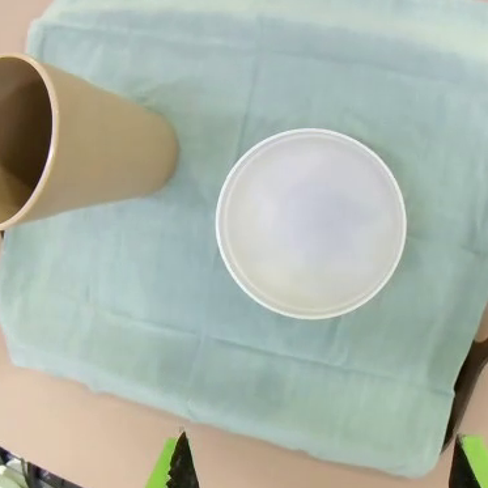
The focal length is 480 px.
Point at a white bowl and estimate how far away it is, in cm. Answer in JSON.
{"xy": [310, 223], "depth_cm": 32.0}
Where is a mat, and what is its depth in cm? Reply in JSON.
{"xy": [284, 369], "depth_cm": 35.8}
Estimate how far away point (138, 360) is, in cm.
36.6
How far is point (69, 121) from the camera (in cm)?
17.7
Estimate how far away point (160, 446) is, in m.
0.405
